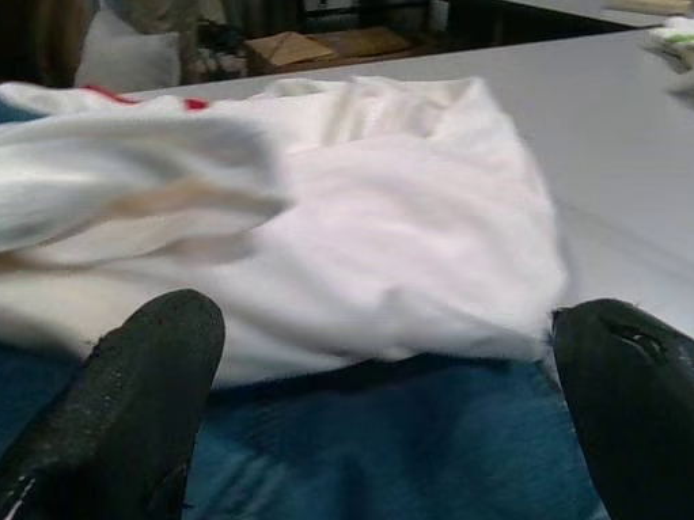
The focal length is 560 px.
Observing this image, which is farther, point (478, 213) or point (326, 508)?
point (478, 213)

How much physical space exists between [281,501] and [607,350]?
0.316 ft

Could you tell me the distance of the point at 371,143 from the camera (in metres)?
0.254

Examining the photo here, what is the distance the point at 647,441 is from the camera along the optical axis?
7.2 centimetres

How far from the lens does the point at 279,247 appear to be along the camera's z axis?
16.6 centimetres

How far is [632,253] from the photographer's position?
0.321 meters

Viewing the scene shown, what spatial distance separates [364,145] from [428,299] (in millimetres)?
91

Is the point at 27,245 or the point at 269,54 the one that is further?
the point at 269,54

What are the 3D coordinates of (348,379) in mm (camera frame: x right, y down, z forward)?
(0, 45, 202)

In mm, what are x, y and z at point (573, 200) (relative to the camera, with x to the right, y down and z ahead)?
(153, -40, 374)

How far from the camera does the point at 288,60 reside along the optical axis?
1.220 meters

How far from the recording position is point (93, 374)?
0.068 m

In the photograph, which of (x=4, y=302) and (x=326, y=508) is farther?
(x=326, y=508)

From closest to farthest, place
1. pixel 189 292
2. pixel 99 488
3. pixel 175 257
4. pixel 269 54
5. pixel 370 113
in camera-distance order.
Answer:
pixel 99 488 < pixel 189 292 < pixel 175 257 < pixel 370 113 < pixel 269 54

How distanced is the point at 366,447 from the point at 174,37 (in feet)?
3.636

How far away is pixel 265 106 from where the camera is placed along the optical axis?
29.0cm

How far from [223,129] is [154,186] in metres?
0.021

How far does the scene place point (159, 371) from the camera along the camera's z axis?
74 mm

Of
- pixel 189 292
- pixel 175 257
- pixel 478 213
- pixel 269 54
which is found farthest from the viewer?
pixel 269 54

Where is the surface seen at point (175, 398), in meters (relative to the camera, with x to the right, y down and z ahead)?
(-0.025, 0.020, 0.079)

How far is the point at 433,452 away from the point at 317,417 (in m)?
0.043

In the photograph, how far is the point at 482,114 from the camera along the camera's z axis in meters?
0.331
